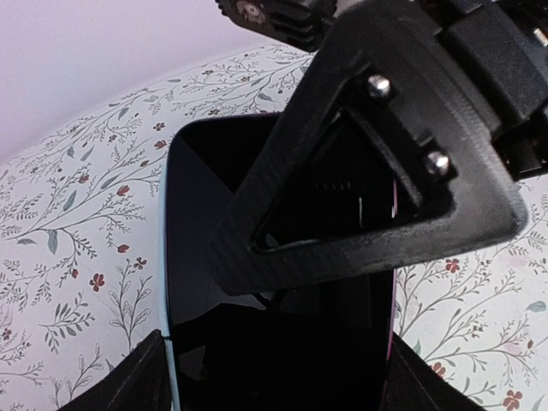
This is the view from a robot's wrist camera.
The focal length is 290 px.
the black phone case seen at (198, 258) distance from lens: 8.5 centimeters
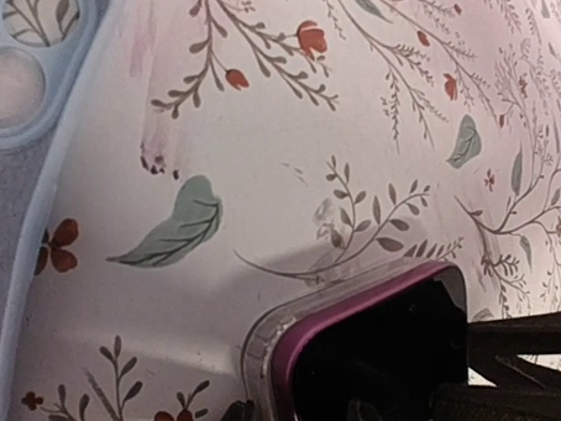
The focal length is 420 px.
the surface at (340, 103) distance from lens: 12.0 centimeters
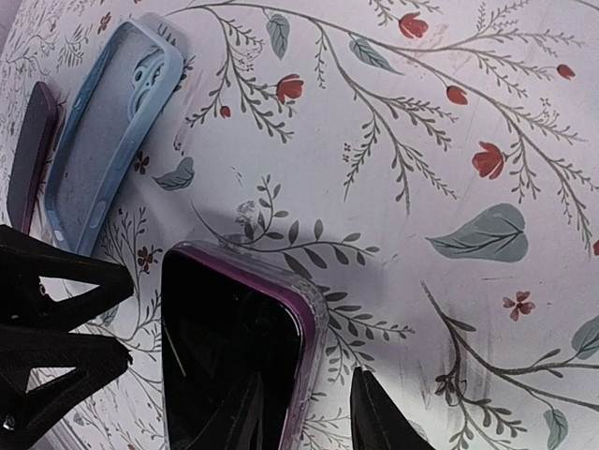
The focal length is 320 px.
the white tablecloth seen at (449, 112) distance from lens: 9.4 centimeters
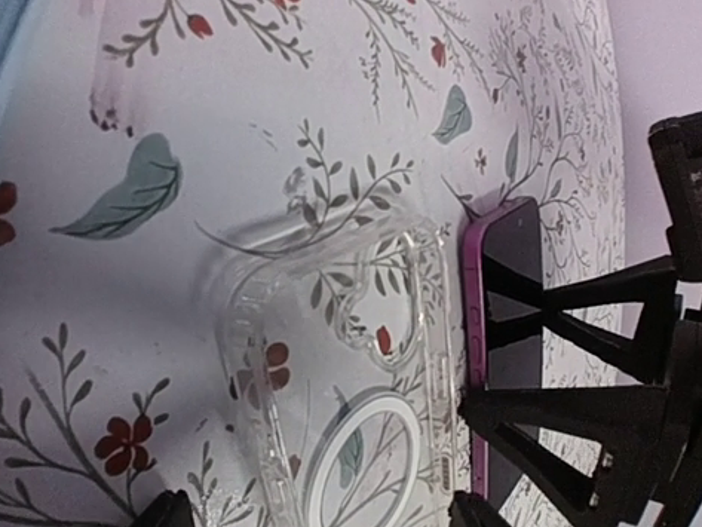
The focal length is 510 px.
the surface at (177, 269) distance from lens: 9.4 centimeters
